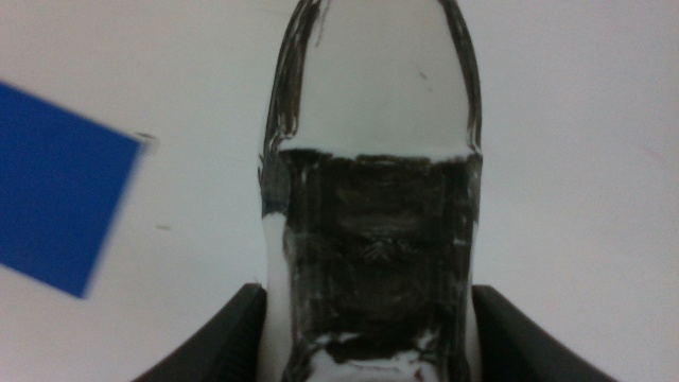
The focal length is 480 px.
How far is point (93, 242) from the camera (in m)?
0.28
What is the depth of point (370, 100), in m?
0.10
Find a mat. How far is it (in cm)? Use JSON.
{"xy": [53, 202], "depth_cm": 28.1}
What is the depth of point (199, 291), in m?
0.28
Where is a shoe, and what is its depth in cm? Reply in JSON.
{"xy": [370, 212], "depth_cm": 9.7}
